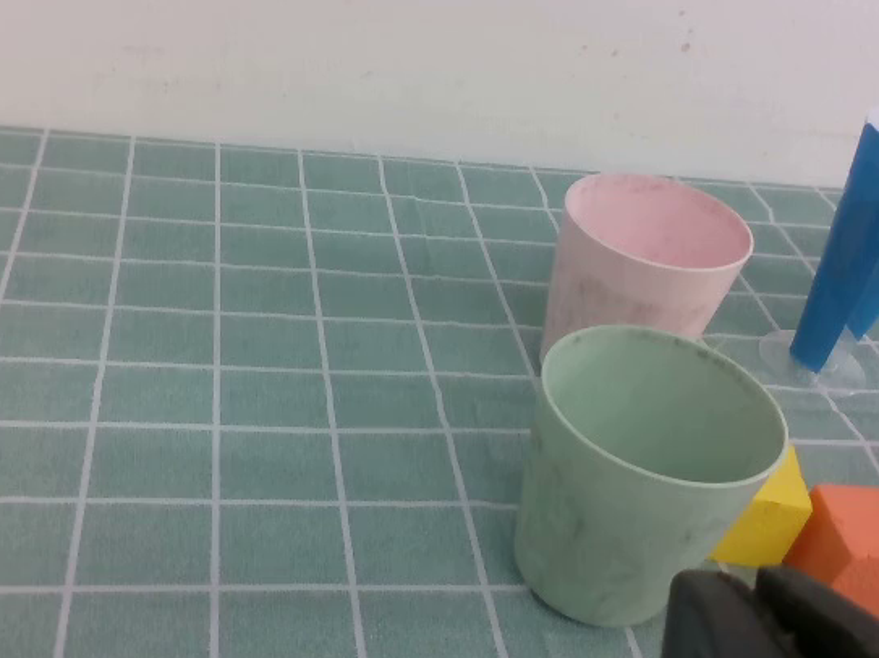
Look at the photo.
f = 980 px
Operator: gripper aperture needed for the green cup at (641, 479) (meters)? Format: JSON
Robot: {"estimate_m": 0.07}
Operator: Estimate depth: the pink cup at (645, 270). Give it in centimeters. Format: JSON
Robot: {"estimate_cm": 40}
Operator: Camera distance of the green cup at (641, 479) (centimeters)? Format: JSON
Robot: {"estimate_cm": 30}
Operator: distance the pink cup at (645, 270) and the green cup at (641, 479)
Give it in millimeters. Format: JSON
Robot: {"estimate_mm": 131}
